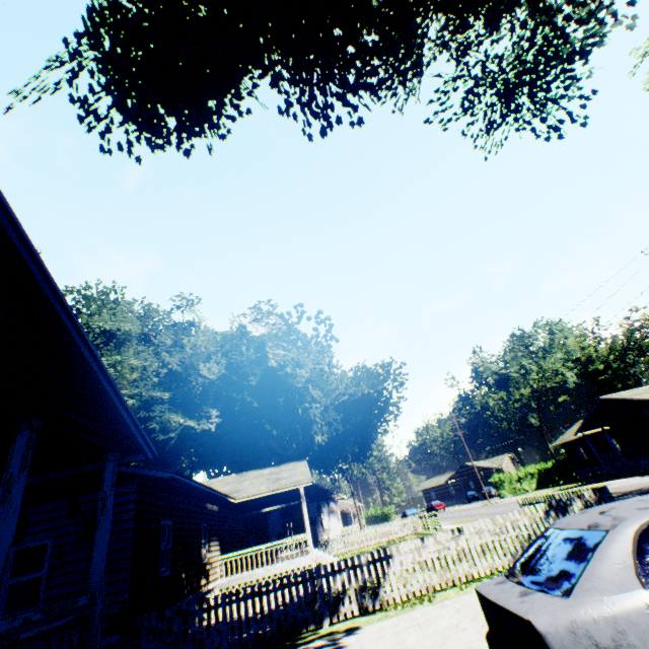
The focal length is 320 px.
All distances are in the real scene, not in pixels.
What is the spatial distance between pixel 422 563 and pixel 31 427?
387 inches

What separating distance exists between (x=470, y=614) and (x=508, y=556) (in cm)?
352

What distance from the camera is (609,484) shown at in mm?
24969

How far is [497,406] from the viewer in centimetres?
6250

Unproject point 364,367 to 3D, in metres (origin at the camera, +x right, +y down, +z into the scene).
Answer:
(3.60, 3.87, 29.12)

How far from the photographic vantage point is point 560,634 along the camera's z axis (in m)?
2.68

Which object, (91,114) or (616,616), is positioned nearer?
(616,616)

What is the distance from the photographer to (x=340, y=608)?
8539mm

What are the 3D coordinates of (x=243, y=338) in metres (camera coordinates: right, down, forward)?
(-6.75, 1.15, 27.19)

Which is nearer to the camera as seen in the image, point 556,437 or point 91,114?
point 91,114

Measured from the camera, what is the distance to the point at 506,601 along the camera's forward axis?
127 inches

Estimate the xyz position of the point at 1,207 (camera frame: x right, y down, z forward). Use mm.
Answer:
(-4226, -1533, 4246)

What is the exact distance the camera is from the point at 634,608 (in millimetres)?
2680

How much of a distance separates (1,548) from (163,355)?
3084 cm

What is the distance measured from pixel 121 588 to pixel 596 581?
10.6 meters

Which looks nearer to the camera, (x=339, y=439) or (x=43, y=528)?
(x=43, y=528)

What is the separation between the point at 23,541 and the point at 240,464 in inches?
949

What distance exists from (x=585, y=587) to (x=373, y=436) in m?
28.3

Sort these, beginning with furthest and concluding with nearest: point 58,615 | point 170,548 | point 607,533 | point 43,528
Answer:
point 170,548 → point 43,528 → point 58,615 → point 607,533

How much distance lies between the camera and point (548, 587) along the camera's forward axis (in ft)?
10.2

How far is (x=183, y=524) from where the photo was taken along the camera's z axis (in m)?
13.0

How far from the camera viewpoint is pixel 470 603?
24.0 ft

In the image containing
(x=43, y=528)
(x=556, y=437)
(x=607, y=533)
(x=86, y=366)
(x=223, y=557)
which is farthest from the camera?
(x=556, y=437)
